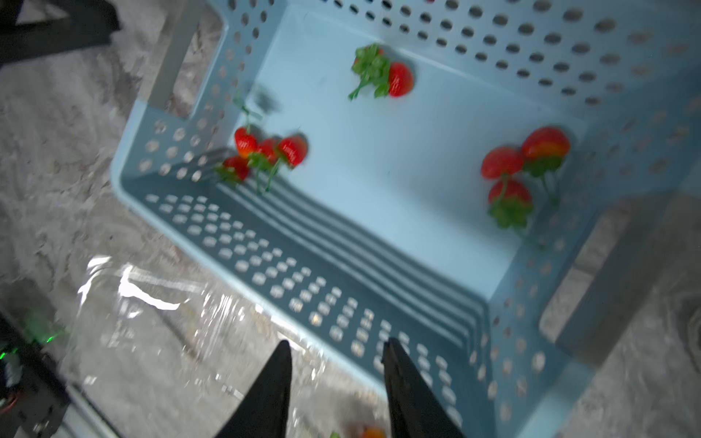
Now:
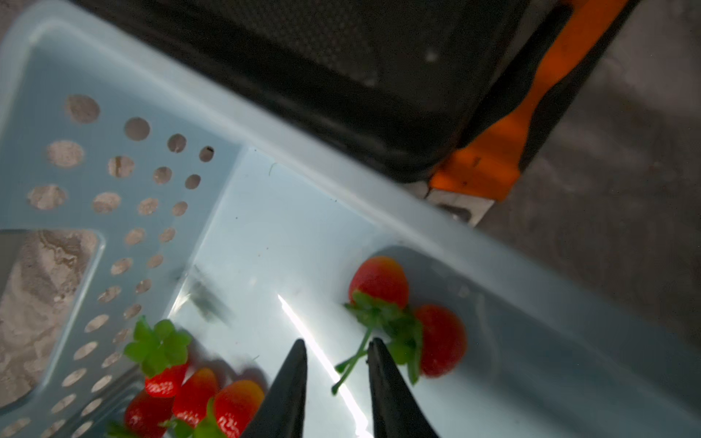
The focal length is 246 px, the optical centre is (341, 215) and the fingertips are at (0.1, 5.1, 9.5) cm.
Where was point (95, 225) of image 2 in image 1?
[226, 13]
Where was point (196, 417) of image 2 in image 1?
[268, 154]
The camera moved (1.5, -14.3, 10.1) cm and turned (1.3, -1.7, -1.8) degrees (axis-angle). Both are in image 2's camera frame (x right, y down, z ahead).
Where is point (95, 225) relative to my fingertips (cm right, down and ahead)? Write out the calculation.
Match in image 1: (226, 13)
Lens distortion: small, but non-square pixels can throw off triangulation
Depth by eye ~ 9.6 cm
Right of the camera = (x - centre x) * depth / focal length = (95 - 341) * 9.6 / 246 = -9.6 cm
Down from the camera = (y - centre y) * depth / focal length = (225 - 215) * 9.6 / 246 = 0.4 cm
From the fingertips = (right, down, depth) - fingertips = (-9.6, 0.4, 9.6) - (0.1, 5.1, 9.5) = (-9.7, -4.7, 0.1) cm
Would closing now pinch that exact spot? no
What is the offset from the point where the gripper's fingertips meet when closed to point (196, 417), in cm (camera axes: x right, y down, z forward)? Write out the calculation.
Match in image 1: (268, 154)
Lens distortion: small, but non-square pixels can throw off triangulation
Depth by eye ~ 12.3 cm
Right of the camera ~ -7.3 cm
Down from the camera ~ 9.4 cm
From the fingertips = (right, down, depth) - fingertips = (-7.3, 9.4, 12.3) - (0.1, 5.1, 9.5) = (-7.4, 4.3, 2.8) cm
Would closing now pinch that exact spot? no
